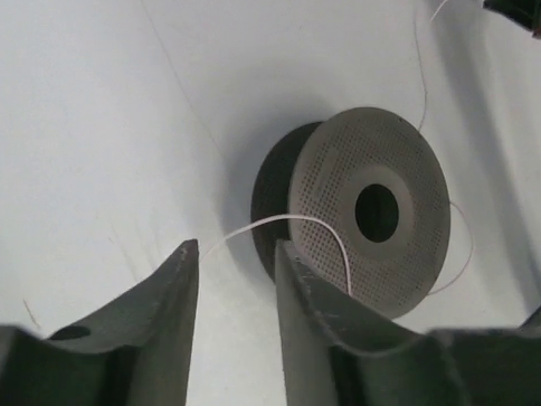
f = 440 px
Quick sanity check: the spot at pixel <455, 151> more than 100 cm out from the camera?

no

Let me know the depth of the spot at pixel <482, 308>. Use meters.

0.587

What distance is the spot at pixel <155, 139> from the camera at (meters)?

0.374

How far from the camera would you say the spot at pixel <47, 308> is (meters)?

0.322

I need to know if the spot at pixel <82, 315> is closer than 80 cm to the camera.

yes

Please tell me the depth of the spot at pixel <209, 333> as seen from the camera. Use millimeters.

390

